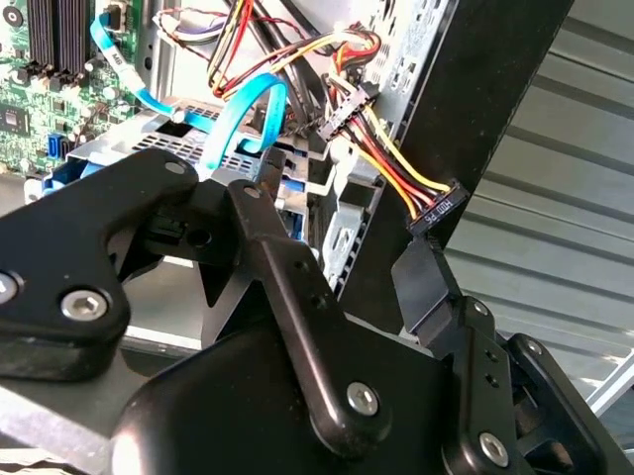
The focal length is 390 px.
Question: Looking at this photo, what's the depth of point <583, 29>?
Answer: 278 mm

Question: how far apart point <205, 134> and point <447, 177>
Answer: 149 mm

Question: In terms of distance from the camera, does point <456, 361> exceed point <435, 141>?
Answer: no

Question: distance camera point <447, 177>
Answer: 147 mm

Question: Could you work out the distance between point <456, 361> and point <472, 416>?
Answer: 19 mm

Question: How far is point <205, 134> from where the picture was taken?
Answer: 233 mm

